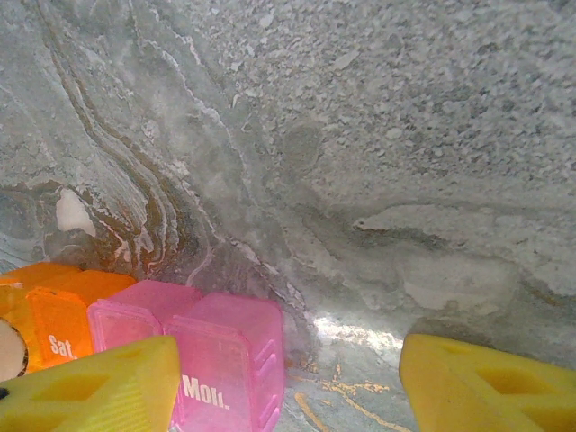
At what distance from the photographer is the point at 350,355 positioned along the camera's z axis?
0.10 m

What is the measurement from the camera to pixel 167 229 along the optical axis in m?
0.12

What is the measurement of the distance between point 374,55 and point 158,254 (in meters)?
0.09

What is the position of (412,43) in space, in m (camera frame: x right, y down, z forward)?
(0.027, -0.037, 0.075)

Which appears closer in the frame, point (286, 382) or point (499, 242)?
point (499, 242)

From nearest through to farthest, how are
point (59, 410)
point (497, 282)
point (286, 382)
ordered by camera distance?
point (59, 410) → point (497, 282) → point (286, 382)

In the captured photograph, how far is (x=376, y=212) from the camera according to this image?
0.09 metres

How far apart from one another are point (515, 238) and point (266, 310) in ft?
0.21

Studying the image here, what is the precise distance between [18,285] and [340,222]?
0.361ft

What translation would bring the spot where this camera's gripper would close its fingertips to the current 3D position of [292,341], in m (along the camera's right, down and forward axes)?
(0.000, 0.003, 0.014)

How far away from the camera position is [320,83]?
0.280 ft

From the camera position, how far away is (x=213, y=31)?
0.09 m

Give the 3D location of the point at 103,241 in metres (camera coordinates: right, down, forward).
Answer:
(-0.069, 0.009, 0.131)

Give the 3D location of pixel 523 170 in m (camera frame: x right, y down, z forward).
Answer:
(0.049, -0.010, 0.073)

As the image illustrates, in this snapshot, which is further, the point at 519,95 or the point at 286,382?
the point at 286,382

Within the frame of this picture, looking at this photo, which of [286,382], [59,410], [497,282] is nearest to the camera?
[59,410]

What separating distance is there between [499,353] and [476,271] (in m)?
0.02

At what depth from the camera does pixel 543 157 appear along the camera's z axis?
7.1cm

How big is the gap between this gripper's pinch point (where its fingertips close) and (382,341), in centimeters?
2.4

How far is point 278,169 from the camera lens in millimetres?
95

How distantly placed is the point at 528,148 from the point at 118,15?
0.12 m

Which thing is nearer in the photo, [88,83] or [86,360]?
[86,360]

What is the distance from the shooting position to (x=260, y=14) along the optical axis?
0.286ft

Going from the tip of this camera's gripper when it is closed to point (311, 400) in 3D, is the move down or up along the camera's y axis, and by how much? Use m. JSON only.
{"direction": "down", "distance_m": 0.022}

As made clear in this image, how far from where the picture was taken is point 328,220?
0.305ft

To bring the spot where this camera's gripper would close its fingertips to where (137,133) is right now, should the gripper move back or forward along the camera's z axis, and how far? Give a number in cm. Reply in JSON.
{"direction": "forward", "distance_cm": 1.9}
